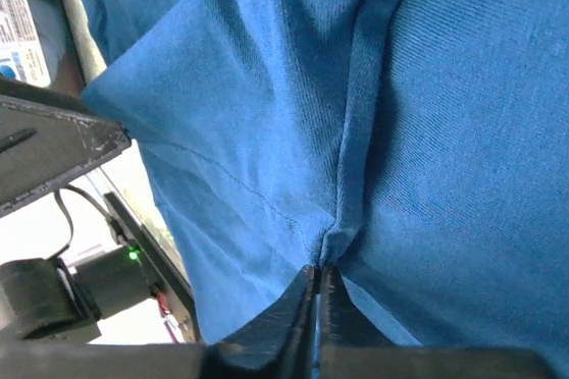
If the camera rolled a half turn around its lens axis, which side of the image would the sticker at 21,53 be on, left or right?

Right.

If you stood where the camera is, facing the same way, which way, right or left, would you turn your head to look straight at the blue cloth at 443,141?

Right.

